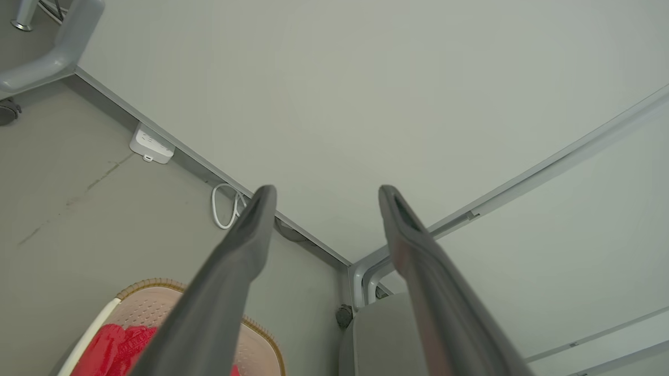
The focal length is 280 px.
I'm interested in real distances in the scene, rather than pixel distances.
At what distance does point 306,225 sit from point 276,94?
40.3 centimetres

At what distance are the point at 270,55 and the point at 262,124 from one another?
156 millimetres

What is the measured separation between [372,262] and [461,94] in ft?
1.923

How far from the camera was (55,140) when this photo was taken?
1.709ft

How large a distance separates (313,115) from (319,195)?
23.5cm

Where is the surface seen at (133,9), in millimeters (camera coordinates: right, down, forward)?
(-381, -337, 494)

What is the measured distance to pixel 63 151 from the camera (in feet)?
1.714

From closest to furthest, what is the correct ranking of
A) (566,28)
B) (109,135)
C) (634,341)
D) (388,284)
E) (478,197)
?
(566,28), (109,135), (478,197), (388,284), (634,341)

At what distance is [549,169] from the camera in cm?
73.1

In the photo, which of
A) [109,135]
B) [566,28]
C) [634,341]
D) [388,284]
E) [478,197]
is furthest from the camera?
[634,341]

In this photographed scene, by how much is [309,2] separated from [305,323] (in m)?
0.755

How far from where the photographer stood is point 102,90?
58.5cm

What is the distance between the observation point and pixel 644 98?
0.605 m

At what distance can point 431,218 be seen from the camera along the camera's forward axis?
0.831 metres

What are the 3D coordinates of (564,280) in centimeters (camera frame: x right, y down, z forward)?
(86.2, 34.8, 102.8)

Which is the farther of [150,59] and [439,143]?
[439,143]

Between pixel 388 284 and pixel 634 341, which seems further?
pixel 634 341

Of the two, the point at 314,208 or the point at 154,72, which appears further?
the point at 314,208

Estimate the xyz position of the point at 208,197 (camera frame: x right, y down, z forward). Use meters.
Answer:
(-0.337, 0.025, 0.746)

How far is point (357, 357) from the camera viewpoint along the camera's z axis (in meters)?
0.648

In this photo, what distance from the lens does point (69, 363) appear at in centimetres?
26.2

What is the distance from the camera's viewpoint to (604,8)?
49.3 centimetres

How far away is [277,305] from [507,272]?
0.815 meters
